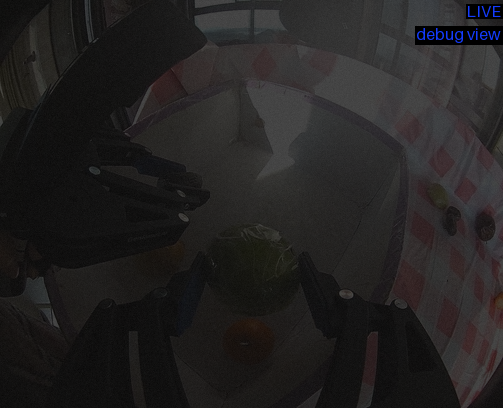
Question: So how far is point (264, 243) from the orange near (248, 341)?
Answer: approx. 9.3 centimeters

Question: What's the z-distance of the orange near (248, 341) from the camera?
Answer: approx. 12.9 centimeters

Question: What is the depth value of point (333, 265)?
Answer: approx. 20.2 centimeters

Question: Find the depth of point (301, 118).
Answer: approx. 23.6 centimeters

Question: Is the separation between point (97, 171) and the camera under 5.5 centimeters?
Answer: no

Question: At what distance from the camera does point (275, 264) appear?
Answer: approx. 9.4 centimeters

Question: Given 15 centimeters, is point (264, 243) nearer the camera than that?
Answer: yes

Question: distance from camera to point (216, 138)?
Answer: approx. 28.3 centimeters

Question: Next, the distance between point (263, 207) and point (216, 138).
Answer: approx. 13.1 centimeters

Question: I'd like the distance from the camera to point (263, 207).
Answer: approx. 25.0 centimeters

